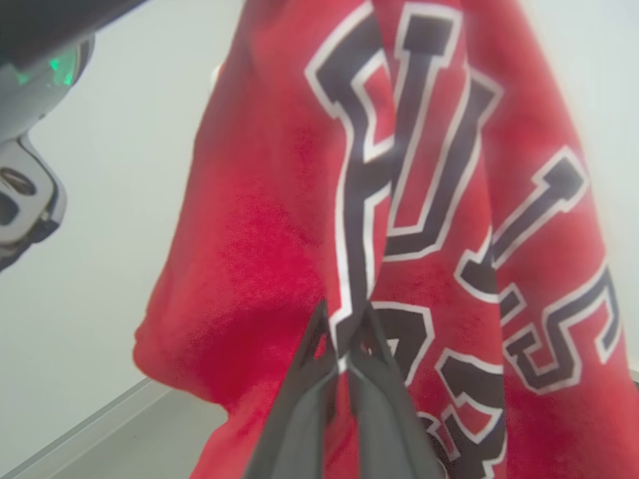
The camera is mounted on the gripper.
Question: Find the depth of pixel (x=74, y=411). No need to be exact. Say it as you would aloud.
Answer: twenty-seven inches

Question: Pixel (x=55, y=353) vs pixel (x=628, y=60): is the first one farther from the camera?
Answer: yes

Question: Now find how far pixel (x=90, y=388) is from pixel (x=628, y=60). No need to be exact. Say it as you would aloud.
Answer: thirty-nine inches

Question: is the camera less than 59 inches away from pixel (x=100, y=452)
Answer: yes

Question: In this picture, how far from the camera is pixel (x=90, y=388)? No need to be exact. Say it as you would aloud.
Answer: twenty-eight inches

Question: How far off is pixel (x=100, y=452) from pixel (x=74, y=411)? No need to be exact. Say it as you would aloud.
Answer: five inches

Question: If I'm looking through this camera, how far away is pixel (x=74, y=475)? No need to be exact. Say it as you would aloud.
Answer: twenty-seven inches

